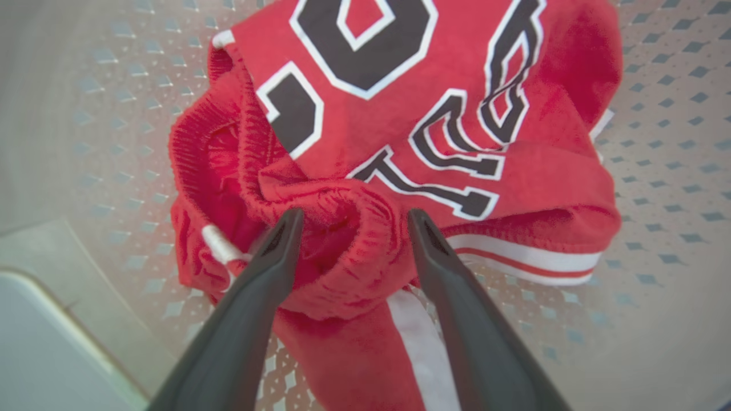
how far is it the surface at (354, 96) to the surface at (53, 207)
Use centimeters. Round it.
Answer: 12 cm
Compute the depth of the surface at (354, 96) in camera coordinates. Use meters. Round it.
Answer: Roughly 0.09 m from the viewpoint.
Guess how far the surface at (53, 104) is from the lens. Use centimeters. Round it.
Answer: Roughly 9 cm.
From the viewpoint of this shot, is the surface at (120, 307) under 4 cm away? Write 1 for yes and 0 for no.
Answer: 0
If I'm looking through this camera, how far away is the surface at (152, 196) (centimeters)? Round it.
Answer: Its depth is about 14 cm.
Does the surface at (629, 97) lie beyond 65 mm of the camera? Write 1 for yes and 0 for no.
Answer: 1
